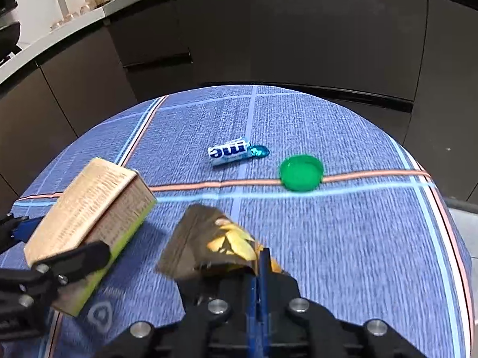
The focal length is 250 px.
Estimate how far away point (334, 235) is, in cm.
16.6
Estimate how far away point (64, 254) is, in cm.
10.3
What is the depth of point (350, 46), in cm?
51.2
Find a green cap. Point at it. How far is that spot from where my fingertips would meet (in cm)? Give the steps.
Where the fingertips would meet: at (261, 262), depth ~ 12.9 cm
Green cap: at (301, 171), depth ~ 20.5 cm
Forward = object depth - fingertip depth = 20.5 - 12.9 = 7.6 cm
Right of the fingertips ~ 3.4 cm
Down from the fingertips ~ -5.4 cm
Straight-line distance = sqrt(forward**2 + right**2 + down**2) = sqrt(7.6**2 + 3.4**2 + (-5.4)**2) = 9.9 cm
